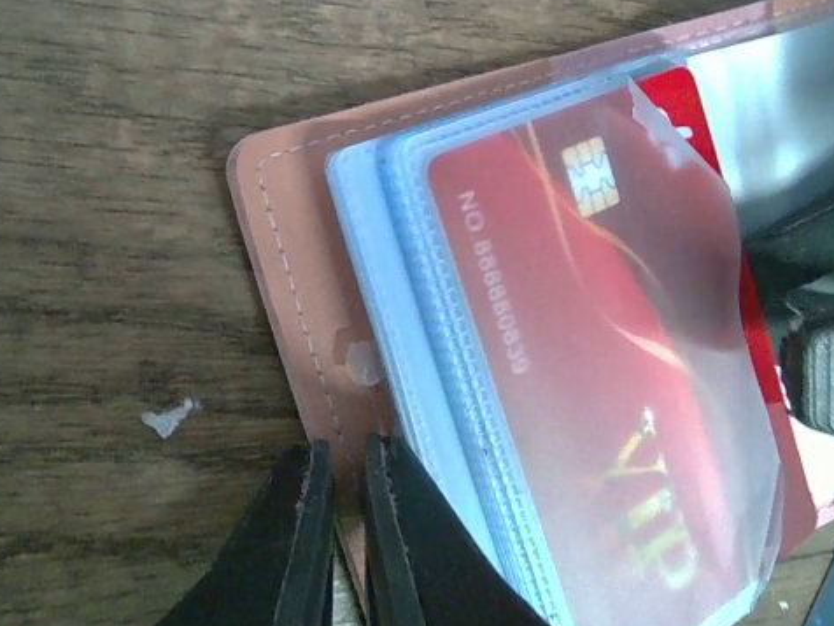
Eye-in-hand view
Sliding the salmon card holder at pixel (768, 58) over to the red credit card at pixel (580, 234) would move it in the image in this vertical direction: down.
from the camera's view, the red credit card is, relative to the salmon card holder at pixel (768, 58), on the left.
